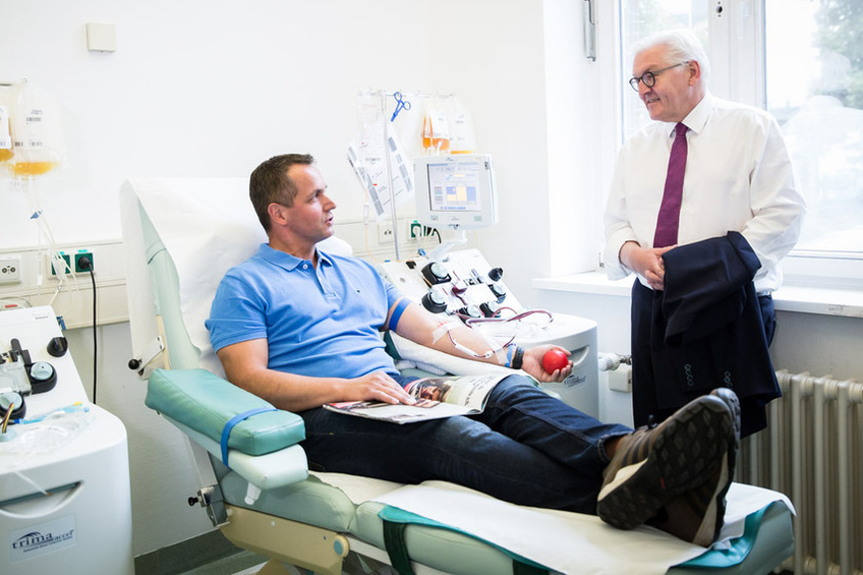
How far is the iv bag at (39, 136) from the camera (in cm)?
197.6
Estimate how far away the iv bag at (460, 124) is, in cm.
286.7
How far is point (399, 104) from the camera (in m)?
2.643
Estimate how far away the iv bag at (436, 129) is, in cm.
274.8
